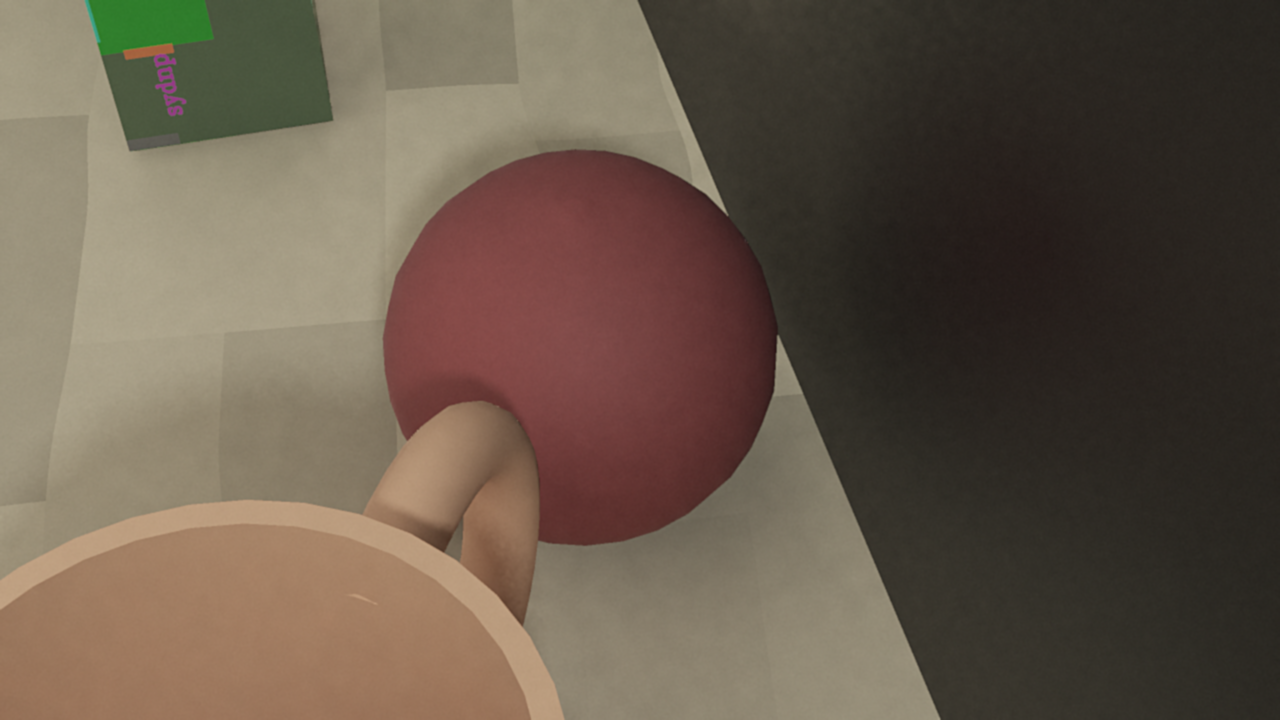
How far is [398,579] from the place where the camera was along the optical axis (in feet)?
0.642

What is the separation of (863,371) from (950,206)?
0.177 feet

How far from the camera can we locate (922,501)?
0.830ft

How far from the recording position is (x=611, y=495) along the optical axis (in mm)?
256

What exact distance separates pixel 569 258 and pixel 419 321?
23 millimetres

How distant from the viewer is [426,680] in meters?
0.209

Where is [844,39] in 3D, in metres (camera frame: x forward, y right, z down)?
(0.244, 0.026, -0.041)

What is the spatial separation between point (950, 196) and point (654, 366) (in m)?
0.050

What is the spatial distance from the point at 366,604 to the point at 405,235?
0.449 ft

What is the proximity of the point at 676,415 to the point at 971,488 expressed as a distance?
0.042m

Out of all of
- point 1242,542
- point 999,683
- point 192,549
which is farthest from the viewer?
point 999,683

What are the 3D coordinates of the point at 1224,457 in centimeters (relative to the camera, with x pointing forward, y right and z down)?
(16.2, 5.0, 0.8)

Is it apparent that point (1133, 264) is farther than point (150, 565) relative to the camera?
No

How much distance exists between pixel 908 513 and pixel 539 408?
0.175ft

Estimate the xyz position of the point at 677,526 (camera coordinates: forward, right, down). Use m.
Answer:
(0.289, 0.006, 0.025)

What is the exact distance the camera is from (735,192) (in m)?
0.323

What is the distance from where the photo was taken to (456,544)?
0.943 feet

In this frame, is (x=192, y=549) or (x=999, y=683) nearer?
(x=192, y=549)

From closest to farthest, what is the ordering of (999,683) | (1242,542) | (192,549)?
(1242,542), (192,549), (999,683)

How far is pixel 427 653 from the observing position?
204mm

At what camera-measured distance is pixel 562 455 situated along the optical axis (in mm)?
251

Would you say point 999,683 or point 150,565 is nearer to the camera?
point 150,565

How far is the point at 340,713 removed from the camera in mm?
223
